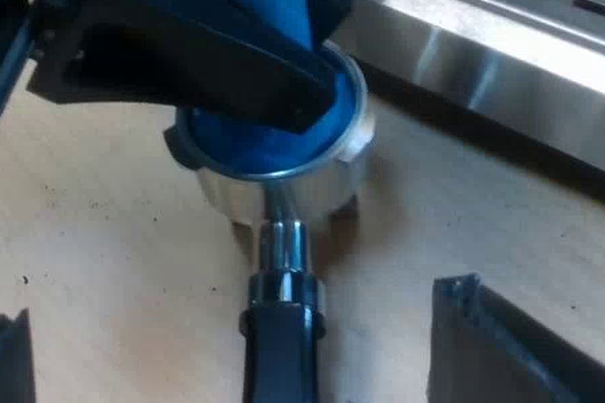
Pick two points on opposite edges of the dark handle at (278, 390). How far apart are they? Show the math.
Real size ≈ 2.1 cm
Opposite edges: (244, 390), (317, 390)
Size in pixels = 317 - 244 = 73 px
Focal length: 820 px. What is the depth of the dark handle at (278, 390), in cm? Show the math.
Distance = focal length × real size / size in pixels = 820 × 2.1 / 73 = 23.6 cm
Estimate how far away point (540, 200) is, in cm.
28.8
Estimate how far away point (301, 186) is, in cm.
24.1
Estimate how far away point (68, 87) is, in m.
0.206
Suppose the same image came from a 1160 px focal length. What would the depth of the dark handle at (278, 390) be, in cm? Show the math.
Distance = focal length × real size / size in pixels = 1160 × 2.1 / 73 = 33.4 cm
